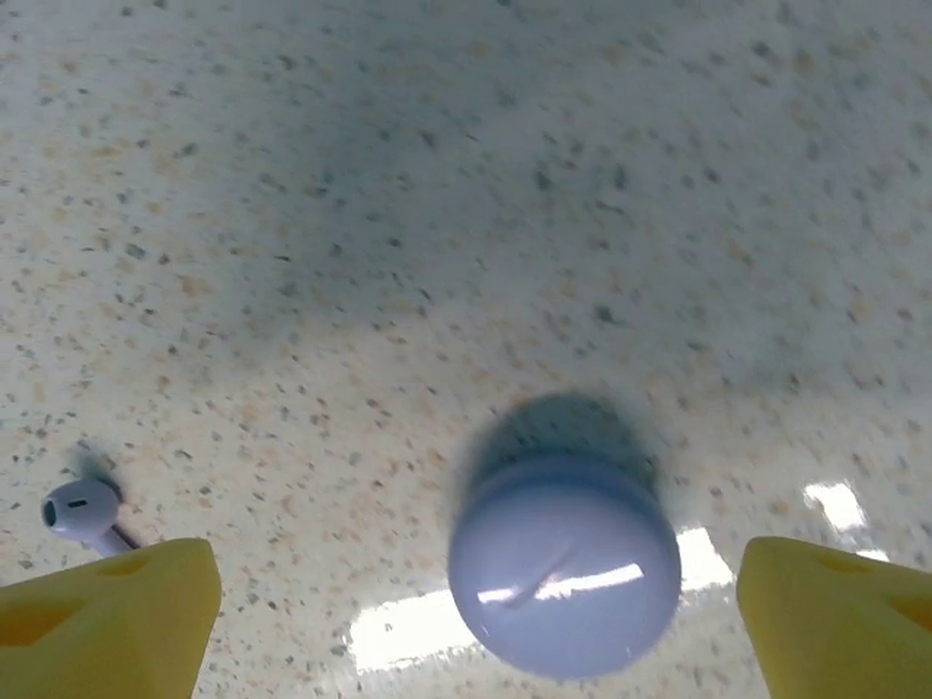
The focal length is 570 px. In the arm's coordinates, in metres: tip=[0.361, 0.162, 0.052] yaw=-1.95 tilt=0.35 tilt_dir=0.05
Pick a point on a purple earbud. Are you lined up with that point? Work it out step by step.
Purple earbud: pixel (79, 510)
Spot straight below the gripper: (494, 504)
Offset right in the image ≈ -0.104 m
Offset up in the image ≈ -0.009 m
Image right, in the arm's axes = (cos(yaw), sin(yaw)) = (cos(-1.95), sin(-1.95)) = (-0.370, -0.929)
Image up, in the arm's axes = (-sin(yaw), cos(yaw)) = (0.929, -0.370)
Move = offset right × image right + offset up × image up = -0.104 × (-0.370, -0.929) + (-0.009) × (0.929, -0.370) = (0.030, 0.100) m
Goal = tip + move = (0.361, 0.162) + (0.030, 0.100) = (0.391, 0.262) m
Distance to move = √(0.030² + 0.100²) = 0.104 m
Lined up (within 0.02 m)? 0.104 ≥ 0.02, so no
